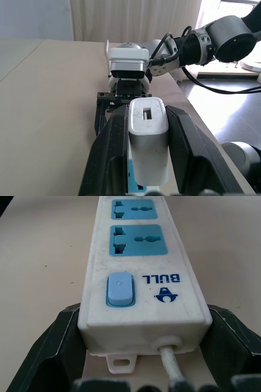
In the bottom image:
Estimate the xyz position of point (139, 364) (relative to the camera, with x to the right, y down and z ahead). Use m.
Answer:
(0.005, 0.040, 0.102)

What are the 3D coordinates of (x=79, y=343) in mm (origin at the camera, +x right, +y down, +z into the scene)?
(-21, 20, 74)

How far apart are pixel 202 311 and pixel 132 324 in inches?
1.14

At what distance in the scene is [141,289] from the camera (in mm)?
80

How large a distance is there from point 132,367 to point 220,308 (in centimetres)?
5.2

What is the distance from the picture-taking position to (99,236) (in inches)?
4.22

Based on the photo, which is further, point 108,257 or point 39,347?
point 108,257

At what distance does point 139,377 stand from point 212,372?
39mm

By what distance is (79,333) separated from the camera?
7.3 centimetres

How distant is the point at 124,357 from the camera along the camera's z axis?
0.290ft

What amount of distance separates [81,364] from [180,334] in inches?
1.72

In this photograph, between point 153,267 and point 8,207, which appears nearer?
point 153,267

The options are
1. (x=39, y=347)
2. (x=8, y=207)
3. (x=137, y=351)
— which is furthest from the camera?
(x=8, y=207)

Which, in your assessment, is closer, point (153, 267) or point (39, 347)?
point (39, 347)

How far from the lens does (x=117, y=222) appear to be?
0.382 feet

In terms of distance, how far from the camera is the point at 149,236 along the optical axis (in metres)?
0.11

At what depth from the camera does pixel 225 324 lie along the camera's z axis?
0.07m

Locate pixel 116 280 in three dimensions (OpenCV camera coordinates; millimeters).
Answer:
(-6, -6, 79)

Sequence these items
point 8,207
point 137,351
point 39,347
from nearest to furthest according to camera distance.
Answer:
point 39,347 < point 137,351 < point 8,207

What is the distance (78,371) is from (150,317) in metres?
0.04

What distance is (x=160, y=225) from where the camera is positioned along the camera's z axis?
114 mm

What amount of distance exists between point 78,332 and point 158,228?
0.08 meters

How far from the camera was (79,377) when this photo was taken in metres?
0.07
